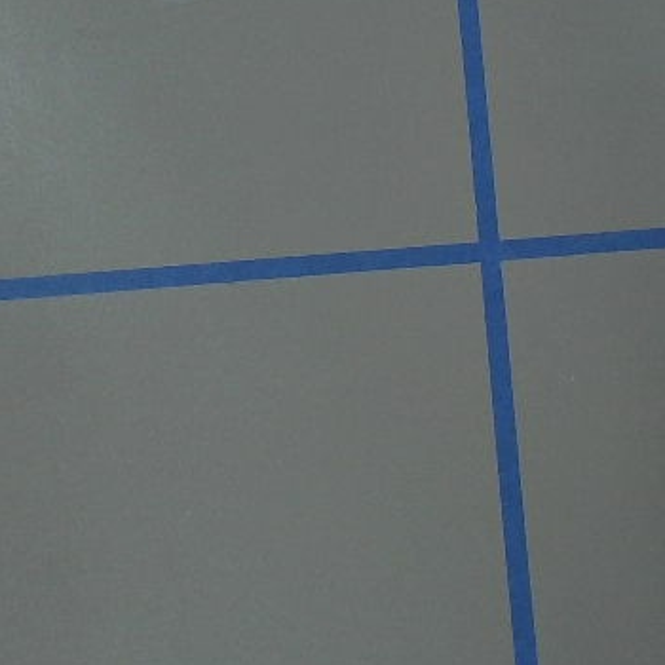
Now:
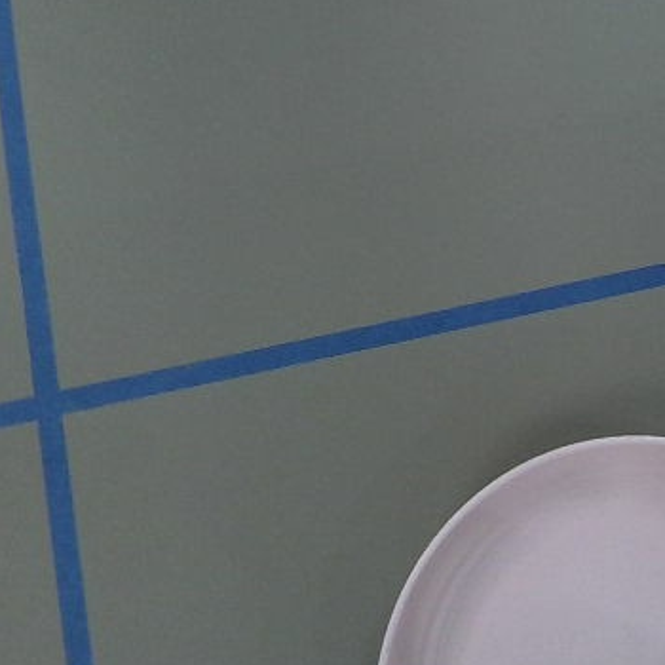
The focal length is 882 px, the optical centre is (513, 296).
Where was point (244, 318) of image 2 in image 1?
[658, 199]
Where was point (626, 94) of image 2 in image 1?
out of view
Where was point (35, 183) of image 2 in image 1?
[485, 60]
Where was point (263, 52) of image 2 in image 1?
out of view
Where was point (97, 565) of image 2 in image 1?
[526, 390]
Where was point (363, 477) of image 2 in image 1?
out of view
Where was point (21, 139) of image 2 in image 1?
[475, 20]
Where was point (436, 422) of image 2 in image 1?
out of view
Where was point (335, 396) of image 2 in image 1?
out of view
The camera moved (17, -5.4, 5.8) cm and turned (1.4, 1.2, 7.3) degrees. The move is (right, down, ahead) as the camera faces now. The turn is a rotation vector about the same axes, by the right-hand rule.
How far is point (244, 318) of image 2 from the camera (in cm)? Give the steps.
Same point in image 1: (658, 199)
Lens distortion: small
Without the rotation = (658, 199) rotated by (-1.4, -1.2, -7.3) degrees = (627, 205)
Disparity in x = 627 - 244 = 383 px
Pixels from centre = 627 - 513 = 114 px
Depth = (focal length × move right - pixels from centre × move ahead) / disparity = (882 × 17 - 114 × 5.8) / 383 = (14994 - 661.2) / 383 = 14332.8 / 383 = 37.4 cm
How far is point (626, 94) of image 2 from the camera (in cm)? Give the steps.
Same point in image 1: out of view, so can't triangulate
Depth ≈ 40.1 cm
